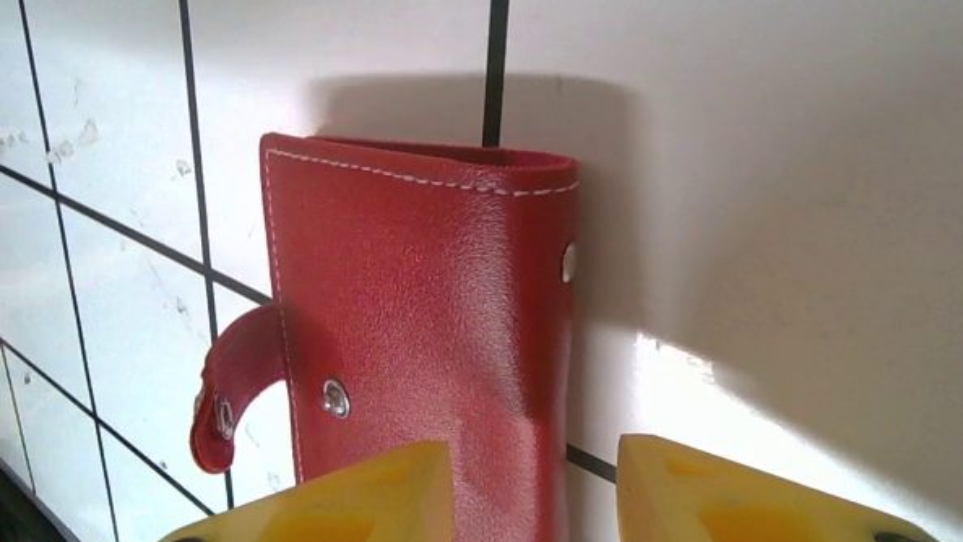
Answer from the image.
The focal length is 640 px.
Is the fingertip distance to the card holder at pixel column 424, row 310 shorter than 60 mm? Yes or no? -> Yes
